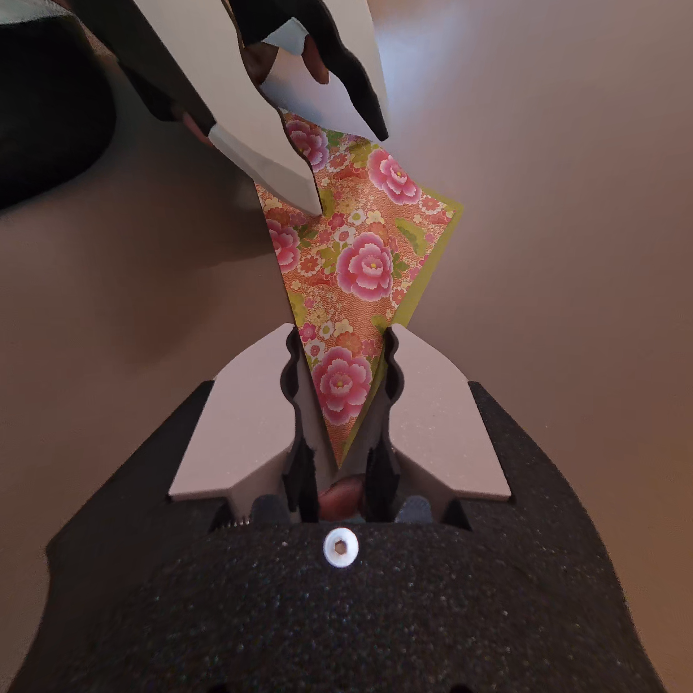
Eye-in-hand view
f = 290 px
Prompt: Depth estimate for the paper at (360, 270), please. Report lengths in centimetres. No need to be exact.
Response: 14

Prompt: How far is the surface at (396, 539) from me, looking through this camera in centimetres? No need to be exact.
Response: 5

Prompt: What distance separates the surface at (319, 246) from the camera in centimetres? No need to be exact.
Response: 15

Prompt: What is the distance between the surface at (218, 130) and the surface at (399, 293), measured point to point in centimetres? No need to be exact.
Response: 10

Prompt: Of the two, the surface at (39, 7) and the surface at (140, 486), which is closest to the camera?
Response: surface at (140, 486)

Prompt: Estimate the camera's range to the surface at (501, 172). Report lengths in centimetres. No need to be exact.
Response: 17

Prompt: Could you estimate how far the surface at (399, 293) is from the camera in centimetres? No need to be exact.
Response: 15

